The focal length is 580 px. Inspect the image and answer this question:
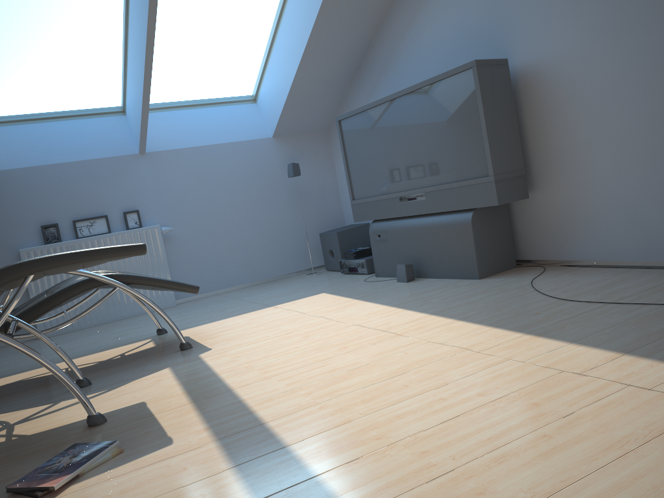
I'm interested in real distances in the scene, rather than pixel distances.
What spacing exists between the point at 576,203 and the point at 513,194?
391mm

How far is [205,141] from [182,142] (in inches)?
9.2

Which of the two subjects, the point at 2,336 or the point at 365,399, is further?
the point at 2,336

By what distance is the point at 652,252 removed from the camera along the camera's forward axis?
3.33 metres

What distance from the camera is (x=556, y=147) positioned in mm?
3773

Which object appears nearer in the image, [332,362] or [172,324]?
[332,362]

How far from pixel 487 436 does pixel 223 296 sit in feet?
14.2

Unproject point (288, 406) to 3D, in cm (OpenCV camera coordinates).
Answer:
(-16, 59, 214)

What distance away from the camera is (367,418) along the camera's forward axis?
1887mm

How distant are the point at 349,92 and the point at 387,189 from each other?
162 cm

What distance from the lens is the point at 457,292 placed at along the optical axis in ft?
12.1

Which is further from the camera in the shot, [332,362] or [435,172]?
[435,172]

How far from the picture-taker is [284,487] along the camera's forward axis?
1524 mm

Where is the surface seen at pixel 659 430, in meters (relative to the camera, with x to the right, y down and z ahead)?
(0.83, 0.46, 1.46)

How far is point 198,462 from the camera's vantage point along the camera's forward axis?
1.79 metres

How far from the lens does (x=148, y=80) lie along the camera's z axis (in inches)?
185

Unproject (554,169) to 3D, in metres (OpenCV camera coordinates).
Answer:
(1.48, -0.53, 3.83)

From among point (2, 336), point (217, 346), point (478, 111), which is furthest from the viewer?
point (478, 111)

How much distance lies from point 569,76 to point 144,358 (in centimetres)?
313

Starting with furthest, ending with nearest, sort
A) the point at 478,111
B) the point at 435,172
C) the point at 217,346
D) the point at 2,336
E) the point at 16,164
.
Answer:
1. the point at 16,164
2. the point at 435,172
3. the point at 478,111
4. the point at 217,346
5. the point at 2,336

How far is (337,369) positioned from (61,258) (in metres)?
1.24

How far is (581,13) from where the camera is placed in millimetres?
3422

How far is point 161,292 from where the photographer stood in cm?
547
